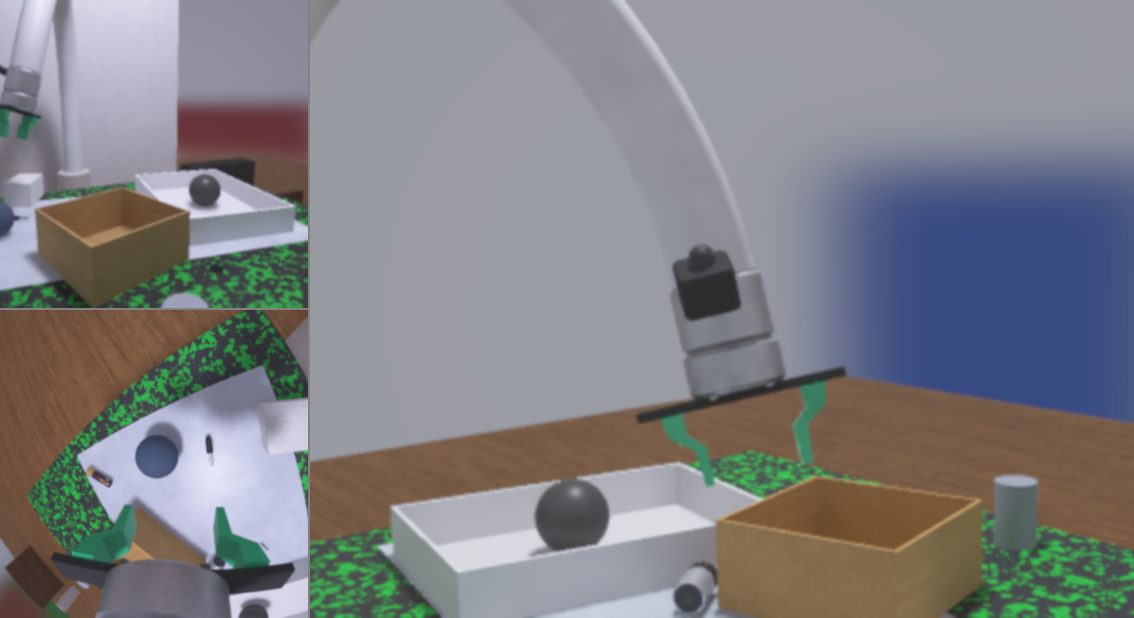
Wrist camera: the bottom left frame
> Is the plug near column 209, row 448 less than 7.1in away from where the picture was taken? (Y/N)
N
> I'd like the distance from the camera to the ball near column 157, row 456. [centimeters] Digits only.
23.3
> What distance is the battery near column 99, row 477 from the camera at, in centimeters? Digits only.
32.9
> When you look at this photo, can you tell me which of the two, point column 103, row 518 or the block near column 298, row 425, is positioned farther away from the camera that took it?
point column 103, row 518
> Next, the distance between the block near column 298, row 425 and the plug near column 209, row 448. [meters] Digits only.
0.116
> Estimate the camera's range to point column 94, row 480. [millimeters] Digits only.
353
